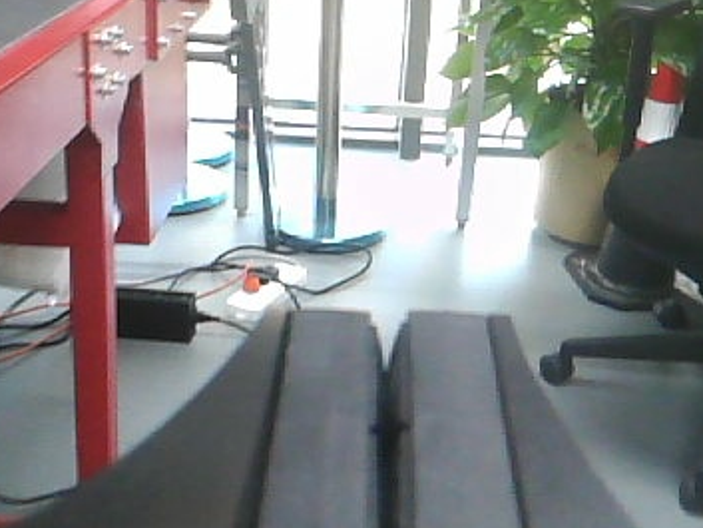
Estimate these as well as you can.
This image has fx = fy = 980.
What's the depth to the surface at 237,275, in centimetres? 212.3 cm from the camera.
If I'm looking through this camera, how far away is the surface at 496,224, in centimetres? Its depth is about 251.0 cm.
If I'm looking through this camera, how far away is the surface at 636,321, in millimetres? Roughly 2063 mm from the viewpoint.
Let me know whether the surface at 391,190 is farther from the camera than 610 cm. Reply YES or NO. NO
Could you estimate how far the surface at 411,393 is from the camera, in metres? 0.095 m from the camera.
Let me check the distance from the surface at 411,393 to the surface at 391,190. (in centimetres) Around 259.6 cm.
